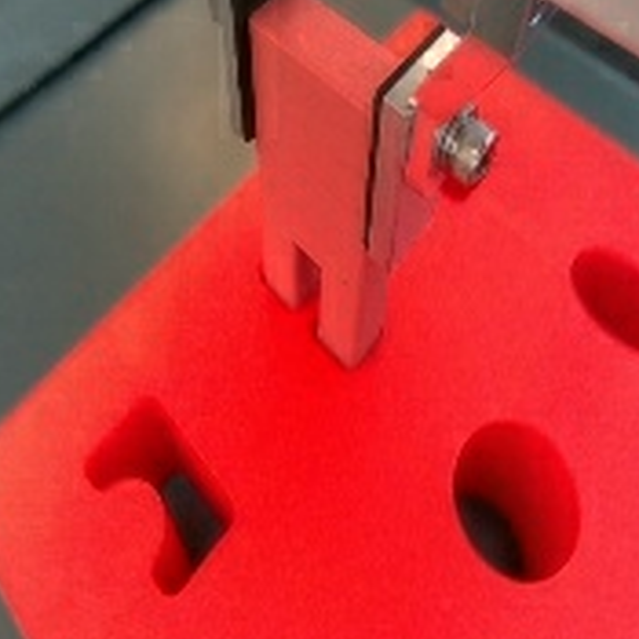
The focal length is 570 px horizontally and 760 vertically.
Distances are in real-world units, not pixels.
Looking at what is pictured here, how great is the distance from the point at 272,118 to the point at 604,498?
0.122 metres

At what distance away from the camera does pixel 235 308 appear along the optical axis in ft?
0.618

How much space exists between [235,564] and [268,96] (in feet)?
0.306

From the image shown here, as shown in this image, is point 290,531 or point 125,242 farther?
point 125,242

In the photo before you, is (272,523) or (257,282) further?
(257,282)

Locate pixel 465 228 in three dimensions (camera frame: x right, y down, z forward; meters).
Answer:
(0.052, -0.024, 0.203)

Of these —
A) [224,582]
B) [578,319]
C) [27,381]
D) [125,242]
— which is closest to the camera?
[224,582]

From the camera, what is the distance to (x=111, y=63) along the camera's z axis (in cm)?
30.6

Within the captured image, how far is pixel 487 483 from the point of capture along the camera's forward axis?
0.197 metres

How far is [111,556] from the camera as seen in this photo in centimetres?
15.6

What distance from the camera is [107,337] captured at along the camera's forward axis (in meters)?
0.183

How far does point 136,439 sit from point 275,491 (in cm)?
5.0

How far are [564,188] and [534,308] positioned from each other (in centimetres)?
4.4

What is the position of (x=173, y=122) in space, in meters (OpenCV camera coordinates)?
(-0.076, -0.077, 0.289)

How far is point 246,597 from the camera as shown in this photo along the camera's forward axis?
0.500 ft

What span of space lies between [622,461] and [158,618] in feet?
0.441

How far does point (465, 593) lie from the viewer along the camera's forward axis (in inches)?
6.07

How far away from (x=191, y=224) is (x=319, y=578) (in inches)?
5.92

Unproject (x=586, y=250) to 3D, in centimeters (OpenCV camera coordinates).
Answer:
(9.2, -1.8, 20.0)

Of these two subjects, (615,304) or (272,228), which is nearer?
(272,228)

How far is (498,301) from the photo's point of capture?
0.626 ft

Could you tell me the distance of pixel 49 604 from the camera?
0.493ft

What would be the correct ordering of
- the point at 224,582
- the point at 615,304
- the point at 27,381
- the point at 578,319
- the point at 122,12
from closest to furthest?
1. the point at 224,582
2. the point at 578,319
3. the point at 615,304
4. the point at 27,381
5. the point at 122,12
